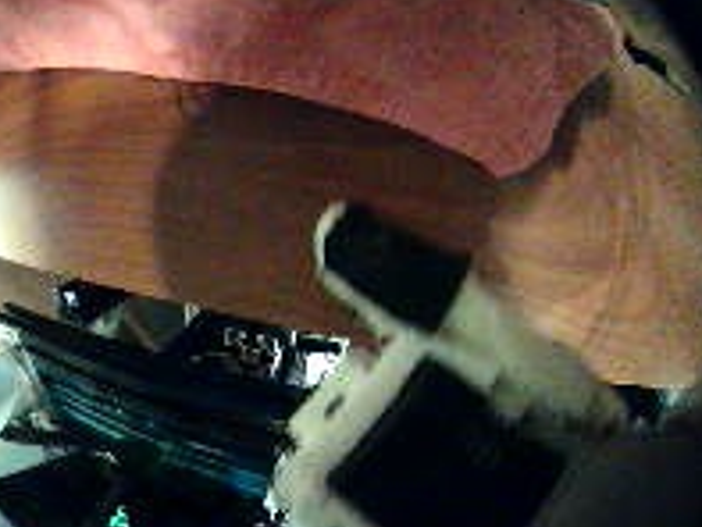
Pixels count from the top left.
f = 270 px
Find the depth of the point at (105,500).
Roughly 12.7 centimetres.
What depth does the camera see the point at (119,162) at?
Estimated at 7.8 centimetres.
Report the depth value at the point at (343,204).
It's about 8.8 centimetres away.
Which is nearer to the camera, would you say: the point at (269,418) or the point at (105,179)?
The closer one is the point at (105,179).
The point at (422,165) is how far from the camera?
Close to 8.7 centimetres.
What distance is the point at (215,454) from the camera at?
19.8 centimetres or so.
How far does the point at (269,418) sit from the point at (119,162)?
Just about 19.9 centimetres.
